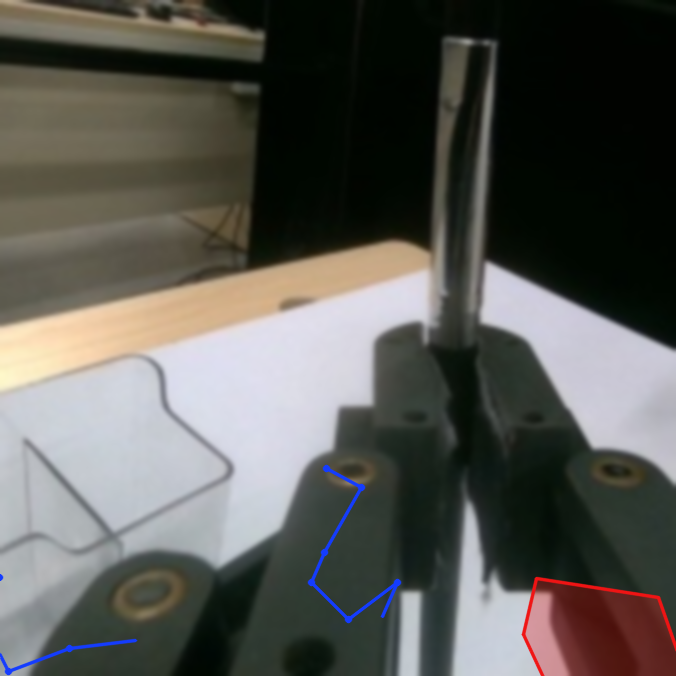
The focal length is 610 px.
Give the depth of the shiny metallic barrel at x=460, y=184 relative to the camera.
The range from the camera to the shiny metallic barrel at x=460, y=184 is 8.6 cm.
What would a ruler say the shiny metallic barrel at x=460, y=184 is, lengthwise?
In real life, the shiny metallic barrel at x=460, y=184 is about 4.3 cm long.
